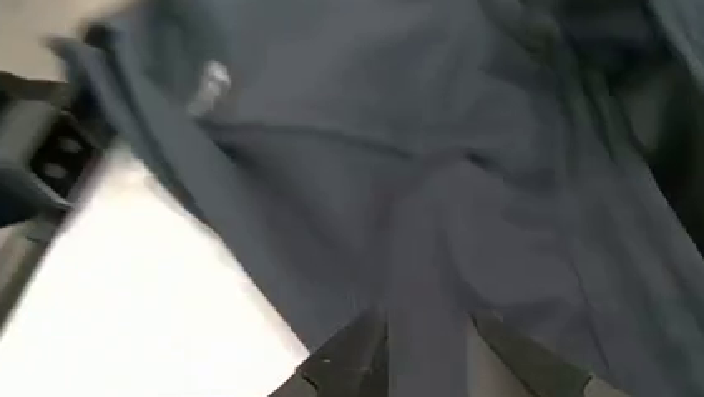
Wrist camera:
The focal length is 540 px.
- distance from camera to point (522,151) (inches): 11.5
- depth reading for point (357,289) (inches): 10.5
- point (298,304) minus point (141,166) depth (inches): -3.4
